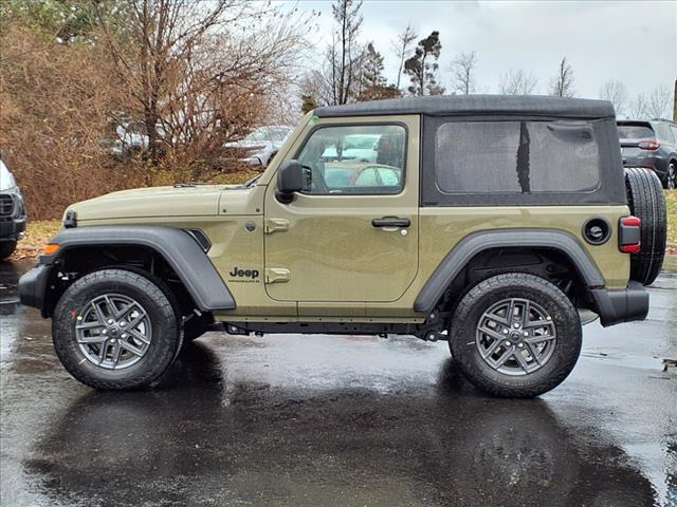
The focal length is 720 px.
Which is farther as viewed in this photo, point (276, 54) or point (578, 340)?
point (276, 54)

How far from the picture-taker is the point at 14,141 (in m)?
13.8

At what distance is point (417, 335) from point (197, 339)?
226cm

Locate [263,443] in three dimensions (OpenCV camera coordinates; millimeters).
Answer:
(-422, 1074, 4082)

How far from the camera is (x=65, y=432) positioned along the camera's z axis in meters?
4.19

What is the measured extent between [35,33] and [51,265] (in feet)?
40.3

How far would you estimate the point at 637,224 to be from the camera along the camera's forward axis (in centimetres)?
468

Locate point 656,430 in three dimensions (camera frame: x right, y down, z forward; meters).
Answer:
(1.90, 1.06, 4.30)

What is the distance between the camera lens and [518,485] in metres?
3.58

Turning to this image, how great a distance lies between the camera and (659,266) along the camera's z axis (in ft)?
16.0

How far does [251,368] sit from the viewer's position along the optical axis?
555cm

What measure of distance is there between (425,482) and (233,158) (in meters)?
12.9

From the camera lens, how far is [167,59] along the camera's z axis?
1514cm

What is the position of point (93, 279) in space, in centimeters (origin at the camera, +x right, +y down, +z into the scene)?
(-167, 18, 491)

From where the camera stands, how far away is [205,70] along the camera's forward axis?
15273 mm

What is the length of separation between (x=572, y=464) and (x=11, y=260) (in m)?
9.43

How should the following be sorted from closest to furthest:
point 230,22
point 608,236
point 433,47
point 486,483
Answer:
point 486,483
point 608,236
point 230,22
point 433,47

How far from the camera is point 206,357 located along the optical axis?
5.84m

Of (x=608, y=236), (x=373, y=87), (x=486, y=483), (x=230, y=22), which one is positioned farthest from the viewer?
(x=373, y=87)

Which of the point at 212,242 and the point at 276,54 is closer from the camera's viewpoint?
the point at 212,242

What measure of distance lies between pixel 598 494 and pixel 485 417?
1.09m

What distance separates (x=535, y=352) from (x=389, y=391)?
3.36 ft
